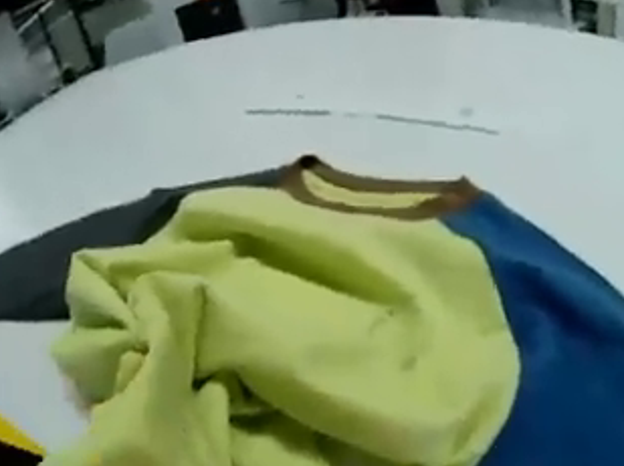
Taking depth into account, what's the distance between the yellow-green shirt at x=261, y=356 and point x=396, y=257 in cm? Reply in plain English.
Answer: They're about 8.8 cm apart.
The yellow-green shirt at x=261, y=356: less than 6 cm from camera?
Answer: No
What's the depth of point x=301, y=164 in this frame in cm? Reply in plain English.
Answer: That's 33.1 cm.
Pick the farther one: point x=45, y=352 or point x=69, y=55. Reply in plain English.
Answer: Point x=69, y=55, it's more distant.
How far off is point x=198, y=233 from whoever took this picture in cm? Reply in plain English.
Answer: Around 28.0 cm.
